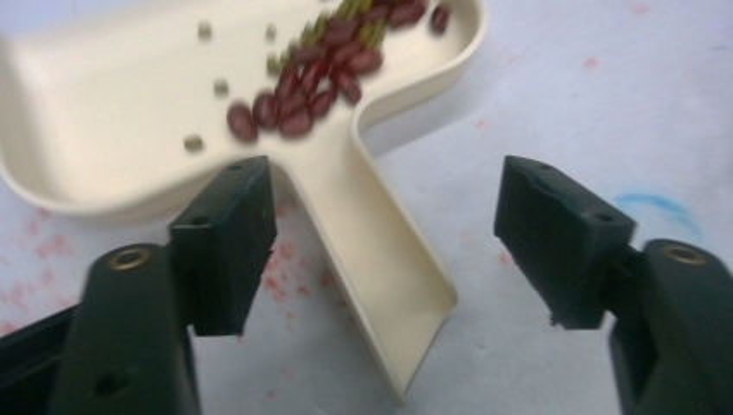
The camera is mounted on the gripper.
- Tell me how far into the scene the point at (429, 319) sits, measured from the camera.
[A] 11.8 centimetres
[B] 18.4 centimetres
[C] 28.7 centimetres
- [A] 11.8 centimetres
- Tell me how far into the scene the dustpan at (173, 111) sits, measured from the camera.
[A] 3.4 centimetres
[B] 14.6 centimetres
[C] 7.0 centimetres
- [B] 14.6 centimetres
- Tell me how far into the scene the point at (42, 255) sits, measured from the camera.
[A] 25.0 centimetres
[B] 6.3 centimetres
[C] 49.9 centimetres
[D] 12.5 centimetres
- [D] 12.5 centimetres
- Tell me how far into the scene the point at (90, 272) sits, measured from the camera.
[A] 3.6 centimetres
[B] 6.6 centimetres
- [B] 6.6 centimetres
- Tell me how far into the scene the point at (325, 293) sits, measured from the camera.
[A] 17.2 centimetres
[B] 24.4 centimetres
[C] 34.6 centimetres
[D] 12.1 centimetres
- [D] 12.1 centimetres
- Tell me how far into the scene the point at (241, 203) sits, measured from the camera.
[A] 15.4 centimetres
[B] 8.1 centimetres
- [B] 8.1 centimetres
